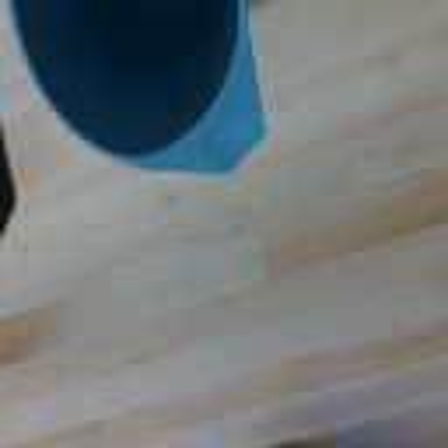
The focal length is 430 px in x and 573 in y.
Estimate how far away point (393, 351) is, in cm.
36.7
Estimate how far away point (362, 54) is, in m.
0.252
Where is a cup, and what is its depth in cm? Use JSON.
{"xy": [131, 78], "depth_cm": 20.0}
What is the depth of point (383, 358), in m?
0.370
